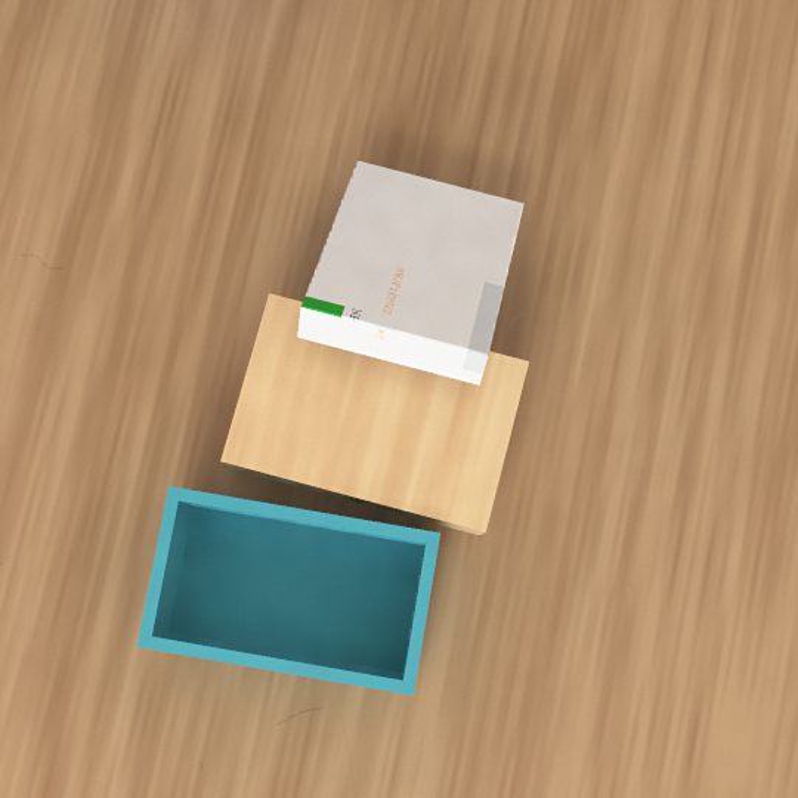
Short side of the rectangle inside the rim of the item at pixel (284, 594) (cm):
4.3
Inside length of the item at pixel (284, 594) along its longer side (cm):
7.9
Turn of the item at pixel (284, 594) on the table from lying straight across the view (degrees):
10
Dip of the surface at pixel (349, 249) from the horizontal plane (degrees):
31
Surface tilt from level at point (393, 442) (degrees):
0
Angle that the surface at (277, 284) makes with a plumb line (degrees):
90
